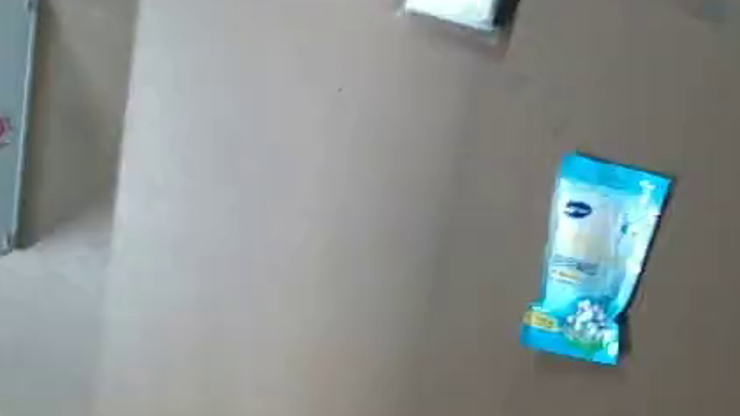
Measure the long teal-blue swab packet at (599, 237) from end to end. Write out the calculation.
True size ≈ 17.3 cm
Endpoints: (571, 355), (618, 164)
Size in the image = √((618 − 571)² + (355 − 164)²) = 197 px
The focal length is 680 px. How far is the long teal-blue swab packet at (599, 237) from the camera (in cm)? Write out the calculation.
Depth = focal length × true size / size in the image = 680 × 17.3 / 197 = 59.7 cm
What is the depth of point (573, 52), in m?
0.566
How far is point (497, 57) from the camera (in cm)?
57.2
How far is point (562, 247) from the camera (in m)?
0.592
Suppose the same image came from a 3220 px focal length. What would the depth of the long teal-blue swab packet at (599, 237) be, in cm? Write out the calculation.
Depth = focal length × true size / size in the image = 3220 × 17.3 / 197 = 282.8 cm
